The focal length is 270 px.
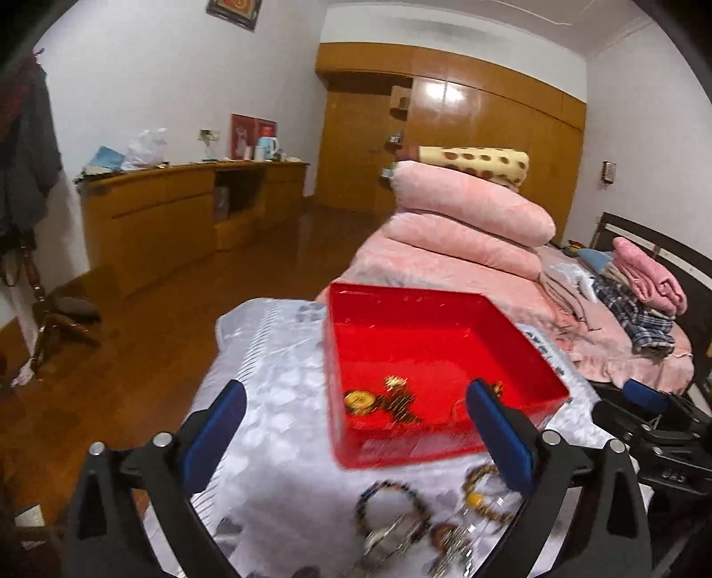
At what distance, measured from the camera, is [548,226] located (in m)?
0.80

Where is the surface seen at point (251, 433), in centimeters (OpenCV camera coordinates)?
(-9.4, 11.8, 21.4)

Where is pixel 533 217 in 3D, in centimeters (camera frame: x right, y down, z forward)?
(64.0, -30.9, 80.3)

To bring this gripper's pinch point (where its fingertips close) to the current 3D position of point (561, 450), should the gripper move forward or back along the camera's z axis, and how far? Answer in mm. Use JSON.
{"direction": "back", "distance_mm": 76}

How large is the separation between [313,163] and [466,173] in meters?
3.25

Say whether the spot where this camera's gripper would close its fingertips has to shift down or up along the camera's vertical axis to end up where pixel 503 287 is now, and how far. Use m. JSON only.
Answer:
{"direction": "up", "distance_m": 0.086}

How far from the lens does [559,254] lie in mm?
1693

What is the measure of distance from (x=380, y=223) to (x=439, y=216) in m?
2.34

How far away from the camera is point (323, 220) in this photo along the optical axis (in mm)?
2921

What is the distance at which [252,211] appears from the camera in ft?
6.70

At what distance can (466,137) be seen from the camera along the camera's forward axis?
101.99 inches

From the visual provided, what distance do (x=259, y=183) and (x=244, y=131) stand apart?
680 mm

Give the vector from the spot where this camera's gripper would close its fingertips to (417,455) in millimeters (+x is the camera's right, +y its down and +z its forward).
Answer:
(51, 92, 68)

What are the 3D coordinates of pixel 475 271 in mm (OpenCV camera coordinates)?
(412, -108, 877)

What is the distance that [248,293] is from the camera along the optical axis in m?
1.36

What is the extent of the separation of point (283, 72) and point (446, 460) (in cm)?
335.8

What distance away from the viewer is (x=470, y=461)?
21.6cm

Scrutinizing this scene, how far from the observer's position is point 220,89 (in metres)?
1.50

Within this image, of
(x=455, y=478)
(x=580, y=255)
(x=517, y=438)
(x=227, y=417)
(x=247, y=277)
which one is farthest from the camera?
(x=580, y=255)

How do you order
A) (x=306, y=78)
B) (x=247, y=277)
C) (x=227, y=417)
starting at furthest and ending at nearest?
(x=306, y=78), (x=247, y=277), (x=227, y=417)

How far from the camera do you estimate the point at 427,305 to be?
1.301 feet

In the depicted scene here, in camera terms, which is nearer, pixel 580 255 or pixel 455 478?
pixel 455 478

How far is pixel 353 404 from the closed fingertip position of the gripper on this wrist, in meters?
0.14

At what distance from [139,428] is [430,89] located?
3.79 metres

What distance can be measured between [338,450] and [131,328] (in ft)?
4.15

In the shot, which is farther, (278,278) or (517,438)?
(278,278)

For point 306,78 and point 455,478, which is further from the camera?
point 306,78
